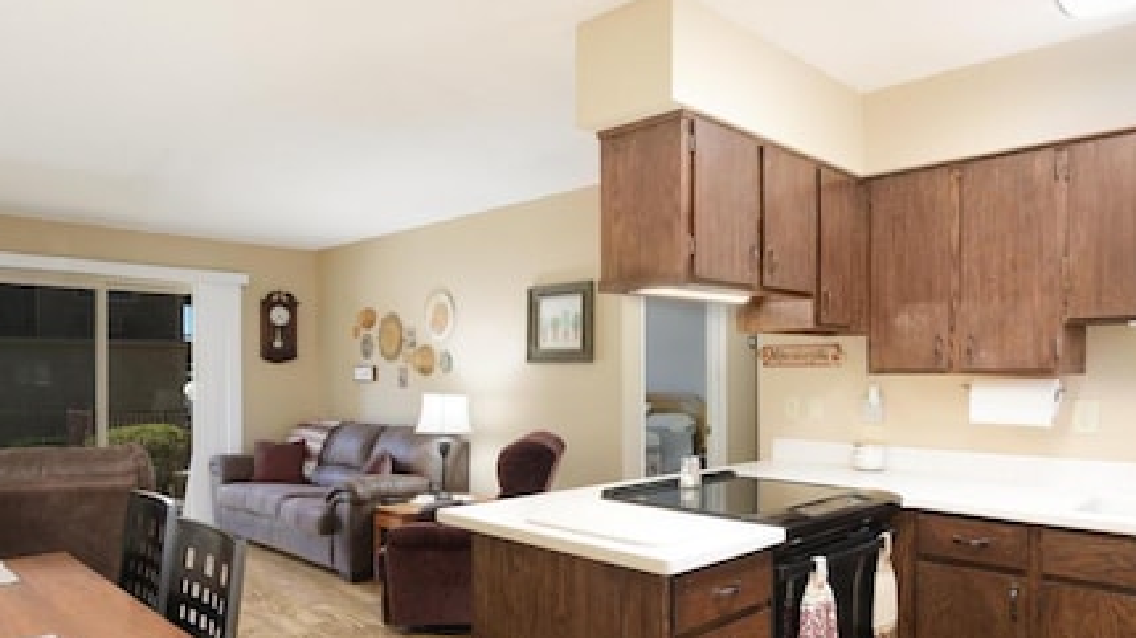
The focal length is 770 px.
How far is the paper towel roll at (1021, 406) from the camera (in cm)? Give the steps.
Edge pixels: (967, 403), (1062, 403)
Real size ~ 34.8 cm
Size in the image = 1062 - 967 = 95 px
Distance = focal length * real size / size in the image = 770 * 34.8 / 95 = 282.1 cm
